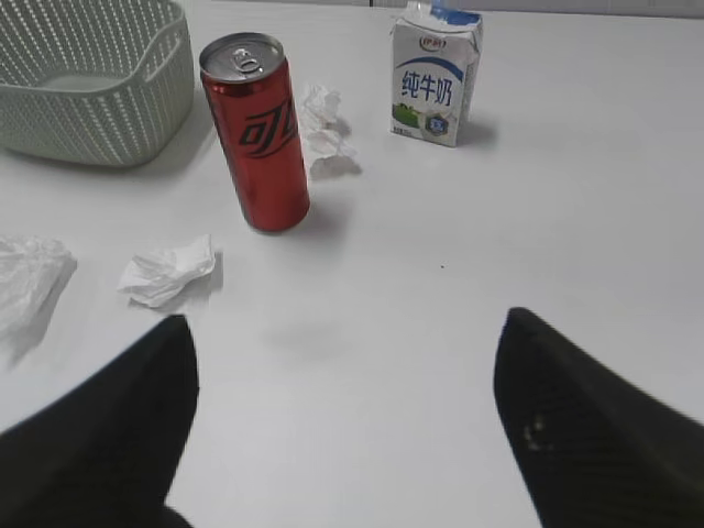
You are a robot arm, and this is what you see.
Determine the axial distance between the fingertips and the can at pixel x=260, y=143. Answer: 10.2 in
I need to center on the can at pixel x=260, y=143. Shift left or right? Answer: left
